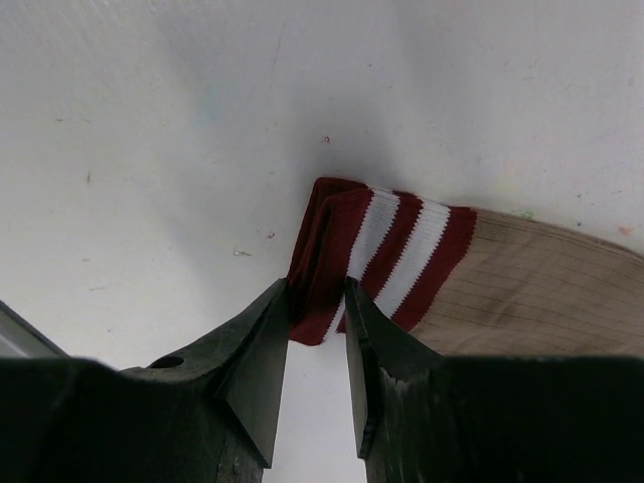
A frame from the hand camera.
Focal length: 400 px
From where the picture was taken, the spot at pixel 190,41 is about 109 mm away.
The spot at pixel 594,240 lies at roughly 147 mm from the camera.
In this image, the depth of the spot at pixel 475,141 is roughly 126 mm.
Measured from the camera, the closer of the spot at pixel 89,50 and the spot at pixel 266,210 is the spot at pixel 89,50.
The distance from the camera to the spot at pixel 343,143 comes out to 127 mm.
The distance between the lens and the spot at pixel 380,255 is 144 mm.
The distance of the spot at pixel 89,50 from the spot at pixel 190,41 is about 29 mm.
